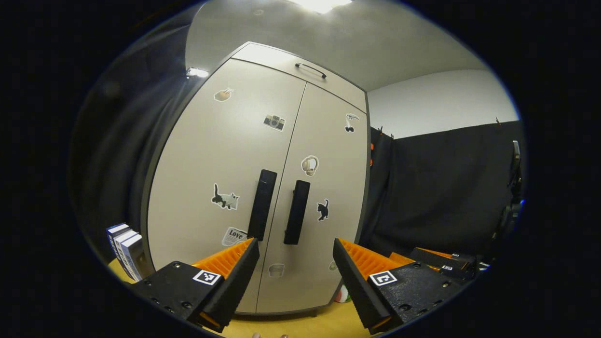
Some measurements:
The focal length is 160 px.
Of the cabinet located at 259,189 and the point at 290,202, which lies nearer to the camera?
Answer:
cabinet located at 259,189
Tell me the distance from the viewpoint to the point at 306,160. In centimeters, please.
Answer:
34.5
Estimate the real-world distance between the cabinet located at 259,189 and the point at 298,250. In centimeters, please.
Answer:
18.6
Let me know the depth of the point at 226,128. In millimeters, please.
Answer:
273
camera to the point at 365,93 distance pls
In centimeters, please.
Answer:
54.7
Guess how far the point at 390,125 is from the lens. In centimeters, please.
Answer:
171.4
